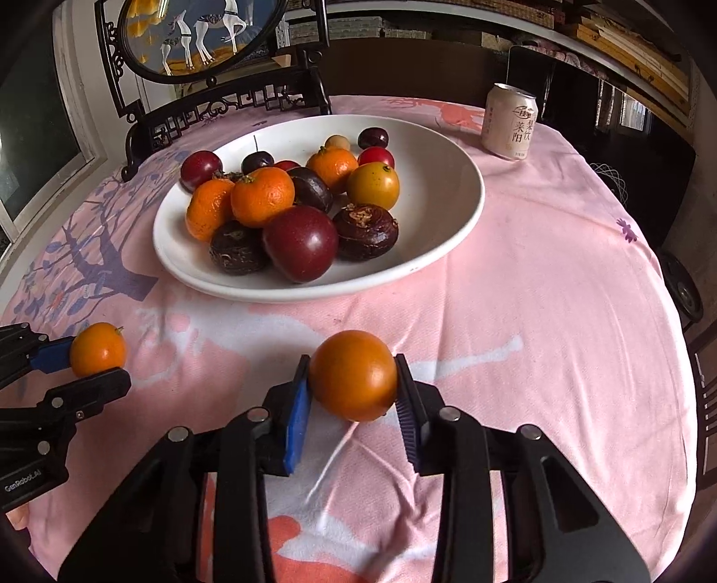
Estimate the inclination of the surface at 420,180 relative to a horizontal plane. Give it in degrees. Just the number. 16
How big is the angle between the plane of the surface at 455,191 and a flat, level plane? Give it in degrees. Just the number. 42
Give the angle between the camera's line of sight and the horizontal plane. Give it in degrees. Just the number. 54
